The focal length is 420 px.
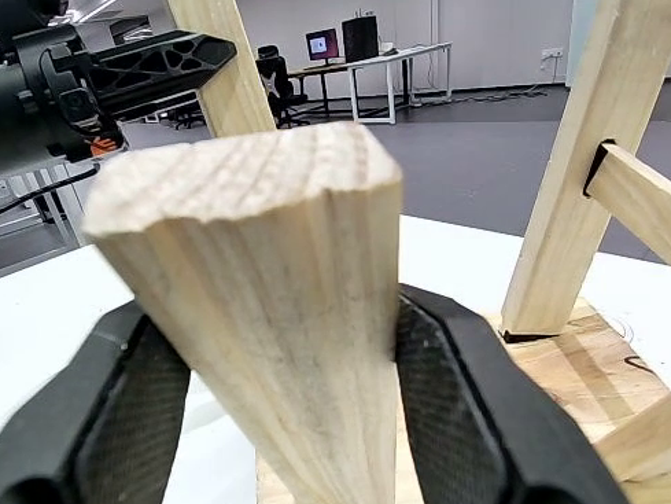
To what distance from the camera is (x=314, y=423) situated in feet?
0.324

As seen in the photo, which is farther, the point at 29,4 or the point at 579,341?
the point at 579,341

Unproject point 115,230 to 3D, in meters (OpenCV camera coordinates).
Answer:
(-0.032, -0.003, 0.058)

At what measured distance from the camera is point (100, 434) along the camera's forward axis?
0.058m

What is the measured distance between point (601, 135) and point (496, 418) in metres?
0.200

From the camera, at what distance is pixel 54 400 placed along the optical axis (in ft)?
0.194

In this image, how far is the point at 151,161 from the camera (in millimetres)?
70

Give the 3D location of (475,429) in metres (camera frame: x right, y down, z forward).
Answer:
(0.020, 0.026, 0.062)

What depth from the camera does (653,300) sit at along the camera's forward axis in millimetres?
351

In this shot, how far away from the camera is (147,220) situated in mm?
59

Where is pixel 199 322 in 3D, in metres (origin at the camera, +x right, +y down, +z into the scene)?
(-0.024, 0.012, 0.070)

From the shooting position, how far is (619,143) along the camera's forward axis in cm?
21.6

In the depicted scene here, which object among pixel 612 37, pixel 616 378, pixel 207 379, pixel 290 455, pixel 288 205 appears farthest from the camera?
pixel 616 378

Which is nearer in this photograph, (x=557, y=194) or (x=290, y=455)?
(x=290, y=455)

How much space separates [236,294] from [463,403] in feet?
0.129

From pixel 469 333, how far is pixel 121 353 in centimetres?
6.0

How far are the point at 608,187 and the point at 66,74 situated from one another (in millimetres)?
263

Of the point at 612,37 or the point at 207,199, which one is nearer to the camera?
the point at 207,199

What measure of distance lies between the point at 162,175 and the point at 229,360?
0.036m

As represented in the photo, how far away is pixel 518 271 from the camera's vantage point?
26.5 cm

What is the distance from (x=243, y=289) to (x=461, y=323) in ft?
0.130

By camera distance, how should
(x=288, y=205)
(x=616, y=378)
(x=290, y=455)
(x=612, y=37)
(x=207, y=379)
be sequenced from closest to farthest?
(x=288, y=205)
(x=207, y=379)
(x=290, y=455)
(x=612, y=37)
(x=616, y=378)

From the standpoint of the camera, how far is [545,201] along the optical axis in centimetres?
23.9
